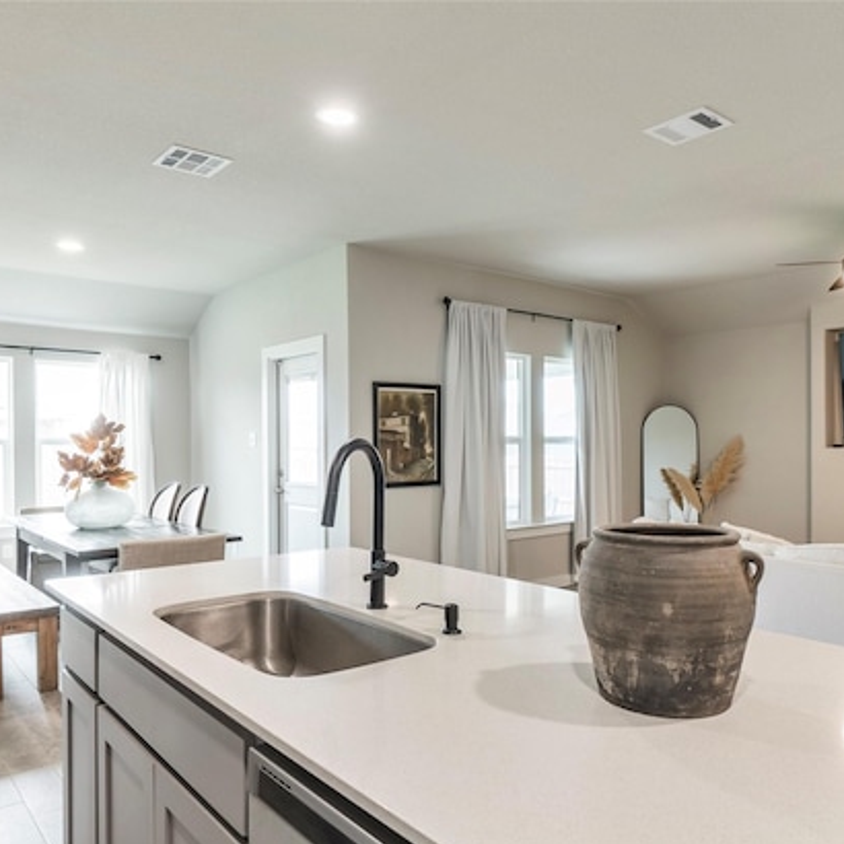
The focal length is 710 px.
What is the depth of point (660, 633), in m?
1.071
